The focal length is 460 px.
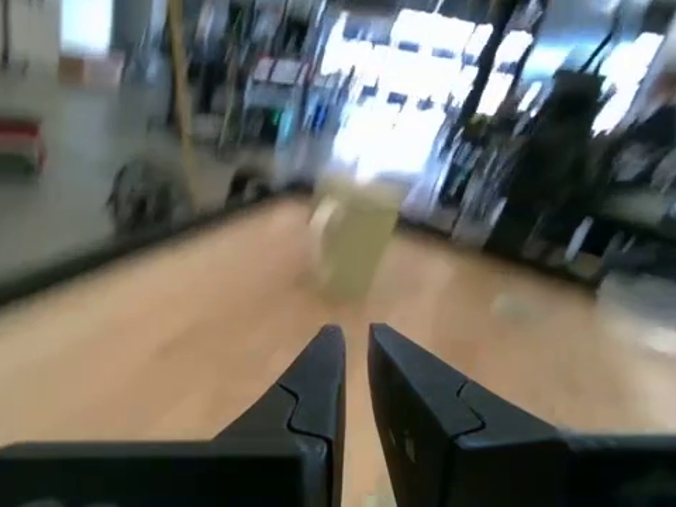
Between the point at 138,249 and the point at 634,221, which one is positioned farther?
the point at 634,221

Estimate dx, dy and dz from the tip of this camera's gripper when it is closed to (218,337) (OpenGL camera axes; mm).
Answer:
(-103, -50, -265)

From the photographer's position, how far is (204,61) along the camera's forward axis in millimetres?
4391

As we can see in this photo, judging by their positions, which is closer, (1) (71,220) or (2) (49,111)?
(1) (71,220)

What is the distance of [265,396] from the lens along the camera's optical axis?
2.75 inches

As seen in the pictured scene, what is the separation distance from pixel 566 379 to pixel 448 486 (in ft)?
1.469

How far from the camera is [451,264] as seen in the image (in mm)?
666

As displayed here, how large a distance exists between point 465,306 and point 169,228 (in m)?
0.357

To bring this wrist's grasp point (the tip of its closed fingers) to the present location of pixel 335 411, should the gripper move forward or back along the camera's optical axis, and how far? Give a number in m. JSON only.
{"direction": "back", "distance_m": 0.044}

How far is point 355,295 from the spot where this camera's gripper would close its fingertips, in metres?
0.387

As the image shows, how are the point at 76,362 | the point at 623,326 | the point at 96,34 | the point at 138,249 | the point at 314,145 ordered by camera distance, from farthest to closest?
the point at 96,34
the point at 314,145
the point at 623,326
the point at 138,249
the point at 76,362

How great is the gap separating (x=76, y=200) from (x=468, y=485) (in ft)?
10.013

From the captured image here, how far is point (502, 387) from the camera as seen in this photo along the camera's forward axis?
1.344 feet

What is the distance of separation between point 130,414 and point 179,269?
207 millimetres

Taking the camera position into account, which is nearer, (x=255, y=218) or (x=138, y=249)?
(x=138, y=249)

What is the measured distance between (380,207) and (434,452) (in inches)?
15.31

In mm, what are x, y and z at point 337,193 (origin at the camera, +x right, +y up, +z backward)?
(-2, 58, -443)

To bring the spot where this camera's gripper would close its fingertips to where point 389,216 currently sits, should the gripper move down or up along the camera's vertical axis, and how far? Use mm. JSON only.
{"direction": "up", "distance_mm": 57}

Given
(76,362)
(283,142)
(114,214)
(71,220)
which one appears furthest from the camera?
(283,142)

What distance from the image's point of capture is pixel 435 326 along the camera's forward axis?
19.10 inches

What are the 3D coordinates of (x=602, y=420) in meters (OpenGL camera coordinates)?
(0.226, -0.144, -0.402)

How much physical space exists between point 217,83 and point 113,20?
1.547 meters

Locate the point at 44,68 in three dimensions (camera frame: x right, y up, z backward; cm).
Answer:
(-325.5, 205.3, -484.1)

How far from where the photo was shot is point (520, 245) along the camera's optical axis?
71.3 cm

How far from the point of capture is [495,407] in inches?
2.62

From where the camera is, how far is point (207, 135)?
4.640 m

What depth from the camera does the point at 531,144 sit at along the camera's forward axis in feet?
1.925
